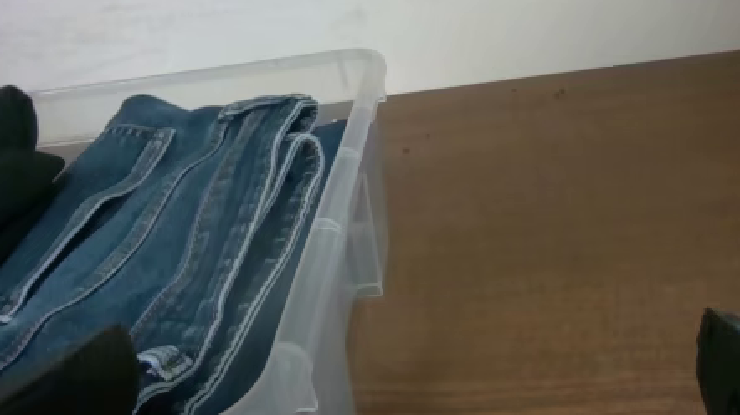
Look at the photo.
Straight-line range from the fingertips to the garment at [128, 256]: 21.3 cm.
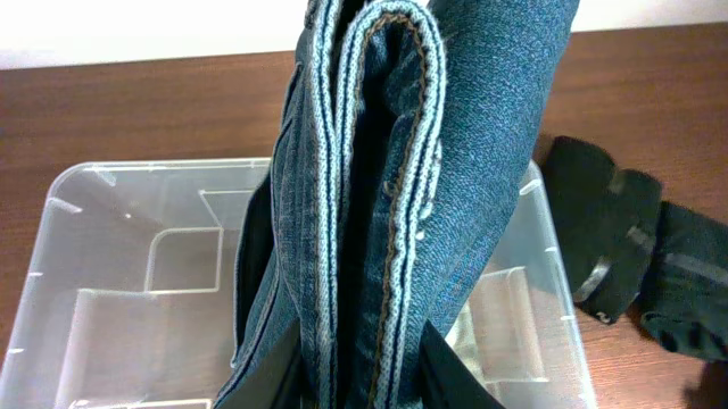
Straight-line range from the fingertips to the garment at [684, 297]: 42.5 cm.
